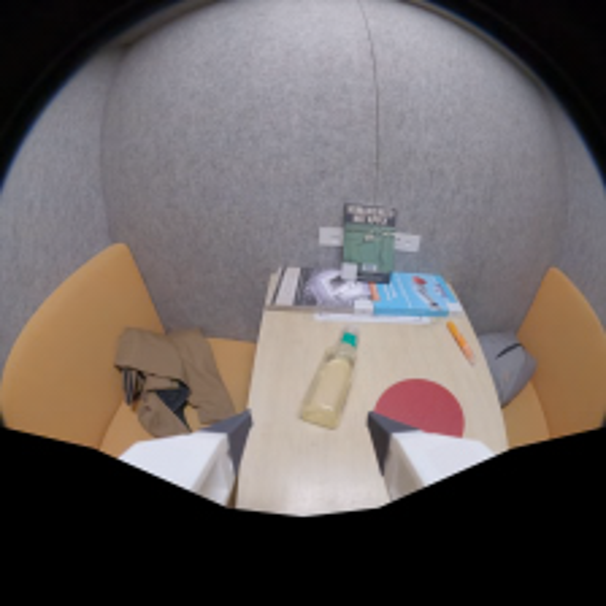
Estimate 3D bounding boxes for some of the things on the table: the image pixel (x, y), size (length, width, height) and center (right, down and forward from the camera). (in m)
1. bottle with green cap: [325, 396], [0.181, 0.062, 0.051], [0.055, 0.128, 0.391] m

